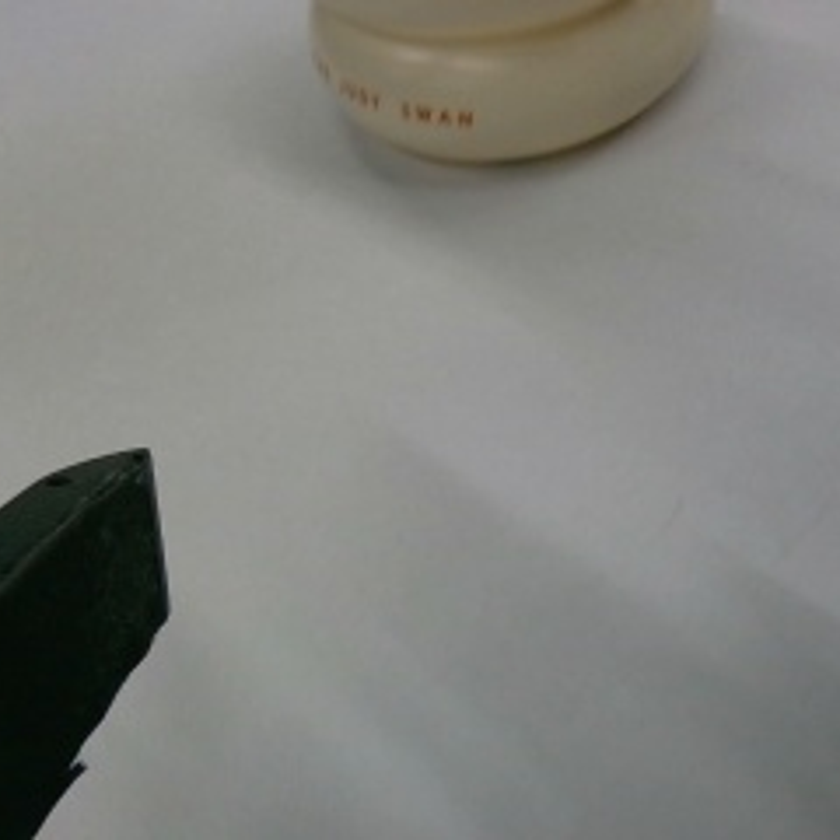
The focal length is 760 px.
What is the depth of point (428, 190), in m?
0.189
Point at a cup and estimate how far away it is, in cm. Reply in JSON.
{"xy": [512, 68], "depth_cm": 16.1}
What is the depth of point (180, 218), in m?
0.200
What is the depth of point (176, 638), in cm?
13.6
